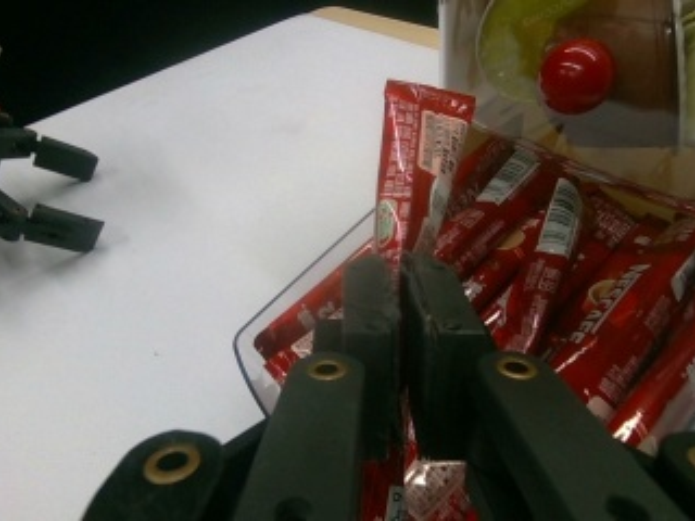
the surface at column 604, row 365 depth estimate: 13.8 cm
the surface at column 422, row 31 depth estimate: 49.6 cm
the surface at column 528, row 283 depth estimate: 16.0 cm
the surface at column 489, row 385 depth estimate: 6.6 cm
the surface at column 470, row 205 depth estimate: 19.6 cm
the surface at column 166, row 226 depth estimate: 31.7 cm
